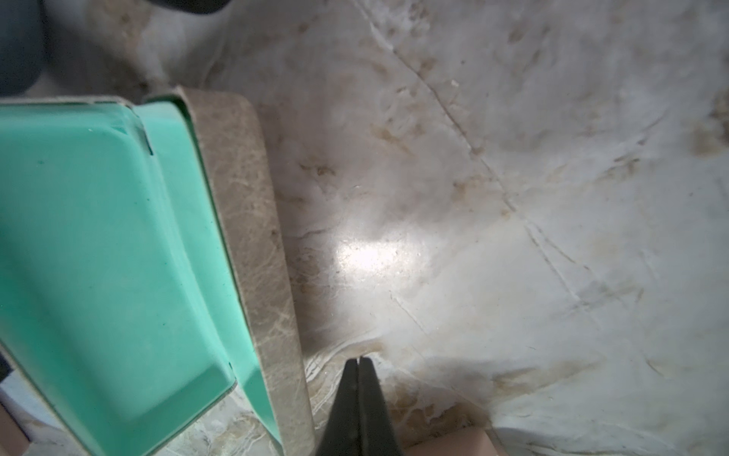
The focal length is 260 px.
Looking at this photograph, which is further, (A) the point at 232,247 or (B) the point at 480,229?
(B) the point at 480,229

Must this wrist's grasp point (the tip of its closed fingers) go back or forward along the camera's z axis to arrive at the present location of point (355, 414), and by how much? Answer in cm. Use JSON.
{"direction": "back", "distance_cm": 2.7}

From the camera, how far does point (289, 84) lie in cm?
10.2

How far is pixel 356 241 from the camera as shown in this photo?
0.127 m

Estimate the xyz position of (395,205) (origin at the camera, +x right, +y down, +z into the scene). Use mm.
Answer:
(17, -9, 118)

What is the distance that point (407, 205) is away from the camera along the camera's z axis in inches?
4.61

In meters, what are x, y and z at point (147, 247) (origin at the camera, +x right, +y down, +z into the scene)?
(-0.098, 0.009, 0.118)

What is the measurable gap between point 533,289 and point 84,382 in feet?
0.707

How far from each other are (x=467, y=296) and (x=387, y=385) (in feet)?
0.273

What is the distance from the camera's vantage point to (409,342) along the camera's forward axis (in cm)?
15.2

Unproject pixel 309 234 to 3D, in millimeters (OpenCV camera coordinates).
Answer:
(-25, 4, 129)

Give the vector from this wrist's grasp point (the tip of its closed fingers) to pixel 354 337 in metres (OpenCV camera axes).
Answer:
(-0.004, 0.012, 0.060)

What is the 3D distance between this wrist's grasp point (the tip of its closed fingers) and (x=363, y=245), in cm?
5.3

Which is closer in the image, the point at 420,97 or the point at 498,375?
the point at 420,97

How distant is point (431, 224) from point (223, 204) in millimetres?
87

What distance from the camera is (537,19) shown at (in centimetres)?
8.5

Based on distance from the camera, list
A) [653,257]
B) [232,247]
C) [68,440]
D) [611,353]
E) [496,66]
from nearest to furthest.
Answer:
[232,247] < [496,66] < [653,257] < [611,353] < [68,440]

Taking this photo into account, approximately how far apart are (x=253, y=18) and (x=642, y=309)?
0.212m

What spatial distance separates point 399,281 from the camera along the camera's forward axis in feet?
0.442

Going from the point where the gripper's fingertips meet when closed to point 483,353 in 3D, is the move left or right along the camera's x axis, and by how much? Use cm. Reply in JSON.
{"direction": "right", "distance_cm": 7.2}

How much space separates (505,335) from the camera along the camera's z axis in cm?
14.2

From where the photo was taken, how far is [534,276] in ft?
0.409

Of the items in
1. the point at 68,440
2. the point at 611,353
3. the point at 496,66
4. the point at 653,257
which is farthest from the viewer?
the point at 68,440

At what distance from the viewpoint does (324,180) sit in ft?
0.382

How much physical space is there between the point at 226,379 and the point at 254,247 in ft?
0.424

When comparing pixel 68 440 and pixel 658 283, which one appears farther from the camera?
pixel 68 440

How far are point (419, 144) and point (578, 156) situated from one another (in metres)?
0.062
